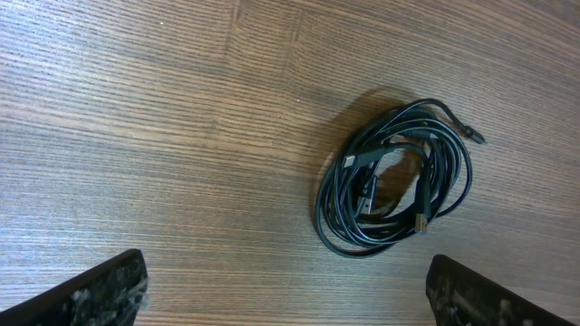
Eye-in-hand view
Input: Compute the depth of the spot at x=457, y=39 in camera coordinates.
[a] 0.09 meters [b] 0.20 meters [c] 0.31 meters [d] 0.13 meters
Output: [b]
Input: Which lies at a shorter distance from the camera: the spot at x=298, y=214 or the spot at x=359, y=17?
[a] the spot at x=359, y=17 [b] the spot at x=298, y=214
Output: [a]
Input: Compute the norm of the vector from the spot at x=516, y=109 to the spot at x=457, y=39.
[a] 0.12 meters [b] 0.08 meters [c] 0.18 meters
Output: [b]
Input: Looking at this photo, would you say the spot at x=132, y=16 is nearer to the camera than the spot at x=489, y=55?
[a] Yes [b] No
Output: [a]
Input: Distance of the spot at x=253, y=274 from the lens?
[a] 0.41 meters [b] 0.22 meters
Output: [b]
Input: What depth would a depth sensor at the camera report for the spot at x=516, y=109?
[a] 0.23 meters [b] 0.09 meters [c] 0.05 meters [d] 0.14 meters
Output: [a]
